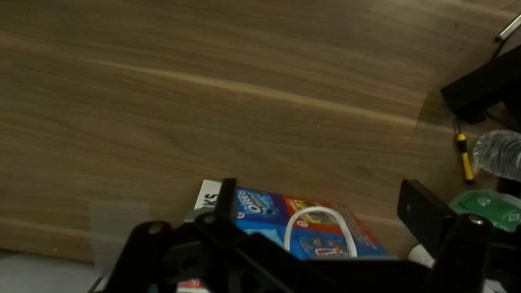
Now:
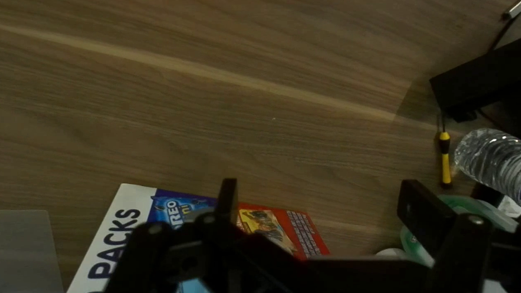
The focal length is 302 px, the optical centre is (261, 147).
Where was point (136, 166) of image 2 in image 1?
[214, 166]
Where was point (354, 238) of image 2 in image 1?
[392, 232]
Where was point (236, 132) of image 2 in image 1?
[289, 138]
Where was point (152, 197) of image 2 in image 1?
hidden
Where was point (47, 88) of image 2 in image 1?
[160, 109]
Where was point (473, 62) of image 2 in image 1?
[473, 74]
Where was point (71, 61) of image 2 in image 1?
[177, 90]
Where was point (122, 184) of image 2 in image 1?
[203, 181]
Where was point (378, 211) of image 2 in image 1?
hidden
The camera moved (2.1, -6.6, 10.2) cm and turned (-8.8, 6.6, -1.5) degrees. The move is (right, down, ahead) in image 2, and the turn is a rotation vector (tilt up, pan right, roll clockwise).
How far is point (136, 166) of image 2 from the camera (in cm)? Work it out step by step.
Match in image 1: (214, 166)
Lens distortion: small
Corrected for the turn = (214, 166) rotated by (8.8, -6.6, 1.5) degrees = (177, 118)
Disparity in y = 118 - 166 = -48 px
Pixels from centre = 118 - 147 = -29 px
Depth = (focal length * move down - pixels from centre * move ahead) / disparity = (302 * (-6.6) - (-29) * 10.2) / (-48) = (-1993.2 - (-295.8)) / (-48) = -1697.4 / (-48) = 35.4 cm
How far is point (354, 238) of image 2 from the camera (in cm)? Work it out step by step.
Match in image 1: (392, 232)
Lens distortion: small
Corrected for the turn = (392, 232) rotated by (8.8, -6.6, 1.5) degrees = (348, 184)
Disparity in y = 184 - 238 = -54 px
Pixels from centre = 184 - 147 = 37 px
Depth = (focal length * move down - pixels from centre * move ahead) / disparity = (302 * (-6.6) - 37 * 10.2) / (-54) = (-1993.2 - 377.4) / (-54) = -2370.6 / (-54) = 43.9 cm
